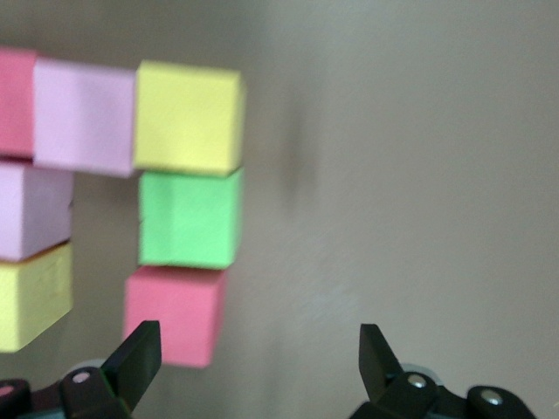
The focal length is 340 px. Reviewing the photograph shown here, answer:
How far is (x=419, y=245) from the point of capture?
11.22 inches

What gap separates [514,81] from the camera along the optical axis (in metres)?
0.265

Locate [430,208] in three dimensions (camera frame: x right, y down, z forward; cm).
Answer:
(12.3, -0.4, 28.0)

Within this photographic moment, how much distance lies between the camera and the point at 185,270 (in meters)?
0.247

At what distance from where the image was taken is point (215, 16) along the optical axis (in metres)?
0.250

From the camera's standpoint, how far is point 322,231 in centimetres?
28.1

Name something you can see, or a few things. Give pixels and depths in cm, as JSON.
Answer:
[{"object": "pink block", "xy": [83, 118], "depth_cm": 20.2}]

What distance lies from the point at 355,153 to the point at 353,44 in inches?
3.24

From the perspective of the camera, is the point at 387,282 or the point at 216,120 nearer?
the point at 216,120

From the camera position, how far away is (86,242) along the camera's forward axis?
27.7 centimetres

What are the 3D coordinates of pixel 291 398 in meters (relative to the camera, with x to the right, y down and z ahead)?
(0.008, 0.168, 0.306)

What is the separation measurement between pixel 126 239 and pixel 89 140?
9.9cm

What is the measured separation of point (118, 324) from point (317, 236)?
18.7 cm

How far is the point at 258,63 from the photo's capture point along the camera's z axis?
25.7cm

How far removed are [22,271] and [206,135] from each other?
0.154 meters

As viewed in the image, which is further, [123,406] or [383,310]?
[383,310]

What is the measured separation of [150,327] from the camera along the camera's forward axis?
141 millimetres

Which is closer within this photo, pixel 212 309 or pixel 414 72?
pixel 212 309
